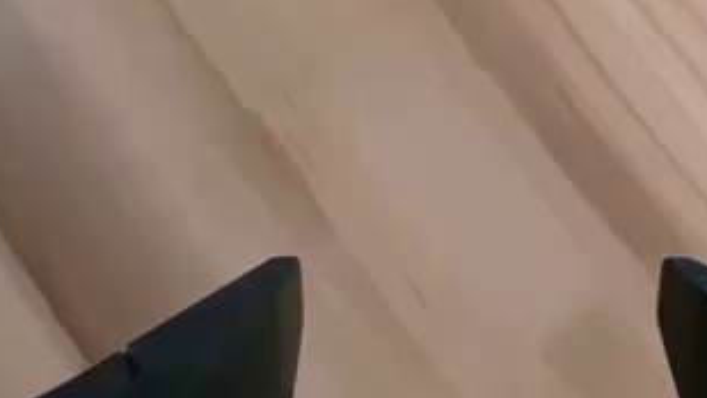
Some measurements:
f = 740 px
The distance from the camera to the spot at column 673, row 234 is 37 centimeters.
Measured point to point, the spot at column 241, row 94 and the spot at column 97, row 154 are 8 centimeters apart.
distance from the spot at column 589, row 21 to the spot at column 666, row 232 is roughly 12 centimeters
